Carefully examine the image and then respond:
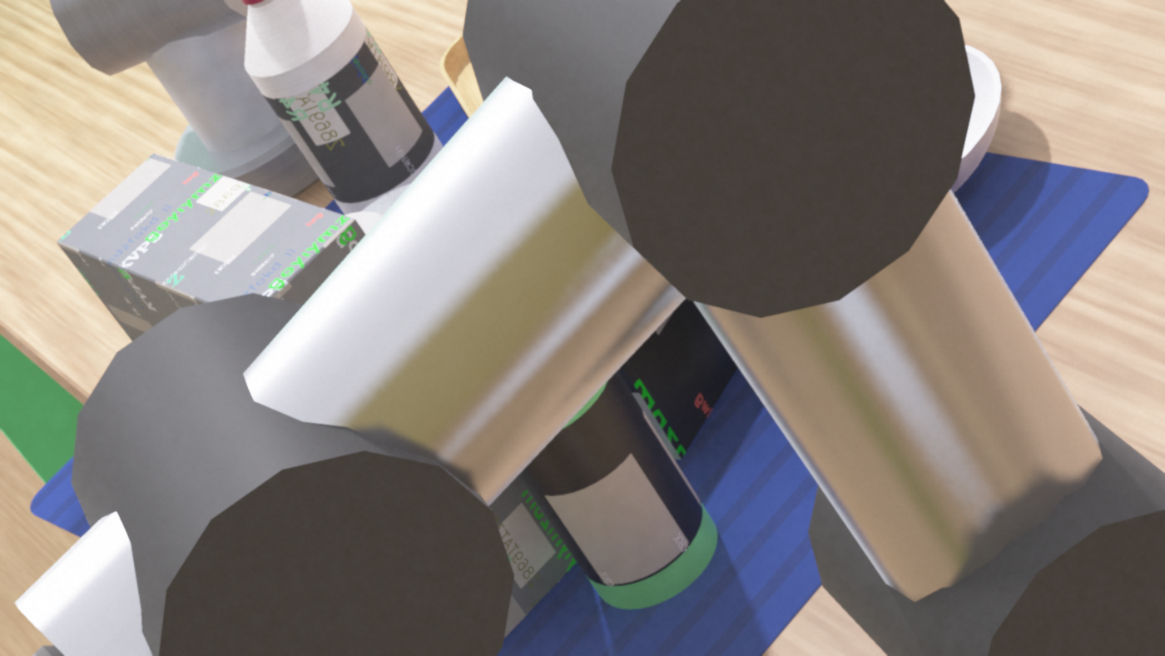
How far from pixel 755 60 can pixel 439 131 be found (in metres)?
0.889

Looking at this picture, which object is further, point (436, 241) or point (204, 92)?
point (204, 92)

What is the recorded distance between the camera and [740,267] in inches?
27.39

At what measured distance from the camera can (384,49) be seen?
1667 mm

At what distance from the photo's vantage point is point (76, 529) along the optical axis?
4.641ft

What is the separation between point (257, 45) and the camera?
1.455 m

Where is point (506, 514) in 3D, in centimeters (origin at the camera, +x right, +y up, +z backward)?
(-3.3, -8.1, -116.2)

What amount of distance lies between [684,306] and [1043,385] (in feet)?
1.426

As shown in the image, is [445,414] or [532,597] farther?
[532,597]

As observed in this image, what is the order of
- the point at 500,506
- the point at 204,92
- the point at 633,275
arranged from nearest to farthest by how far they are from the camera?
the point at 633,275, the point at 500,506, the point at 204,92

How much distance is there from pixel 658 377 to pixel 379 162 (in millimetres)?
342

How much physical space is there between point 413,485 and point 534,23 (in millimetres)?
130

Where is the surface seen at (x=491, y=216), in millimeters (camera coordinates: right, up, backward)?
(-24, 30, -716)

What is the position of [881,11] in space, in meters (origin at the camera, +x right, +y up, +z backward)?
(0.076, 0.081, -0.681)

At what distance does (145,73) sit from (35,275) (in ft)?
0.683

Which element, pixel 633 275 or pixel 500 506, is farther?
pixel 500 506

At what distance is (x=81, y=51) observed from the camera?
1531mm

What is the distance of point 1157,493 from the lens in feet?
2.617

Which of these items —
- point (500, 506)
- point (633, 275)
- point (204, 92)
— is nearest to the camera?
point (633, 275)

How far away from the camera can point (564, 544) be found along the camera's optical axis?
3.887ft

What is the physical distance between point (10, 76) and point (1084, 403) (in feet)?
3.415

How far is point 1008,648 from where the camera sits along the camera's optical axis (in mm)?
784

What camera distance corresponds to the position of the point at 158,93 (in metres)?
1.777
